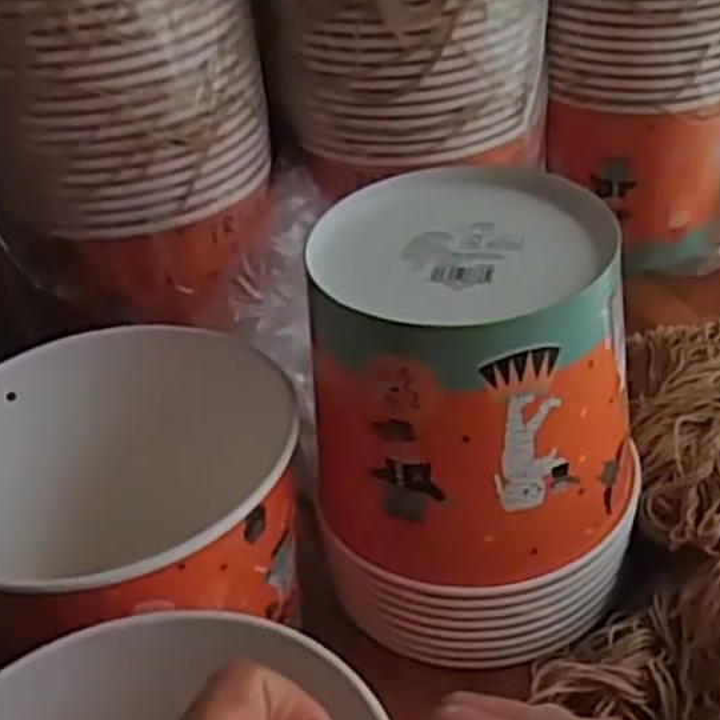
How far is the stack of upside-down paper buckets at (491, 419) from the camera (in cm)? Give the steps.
Opposite edges: (462, 166), (488, 668)
True size: about 23.6 cm
Size in pixels = sqrt((488 - 462)^2 + (668 - 166)^2) = 503 px
Focal length: about 950 px
Distance from the camera = focal length * true size / size in pixels = 950 * 23.6 / 503 = 44.6 cm
